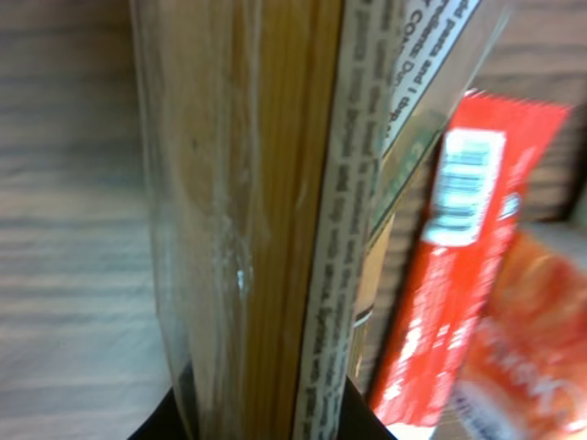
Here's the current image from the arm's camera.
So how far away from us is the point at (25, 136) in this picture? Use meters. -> 0.089 m
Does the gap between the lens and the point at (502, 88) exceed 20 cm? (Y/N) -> N
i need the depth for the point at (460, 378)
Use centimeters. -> 14.6 cm
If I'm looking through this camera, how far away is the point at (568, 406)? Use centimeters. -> 10.7 cm
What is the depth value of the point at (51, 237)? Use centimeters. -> 10.1 cm
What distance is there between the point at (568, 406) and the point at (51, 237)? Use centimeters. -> 14.3 cm
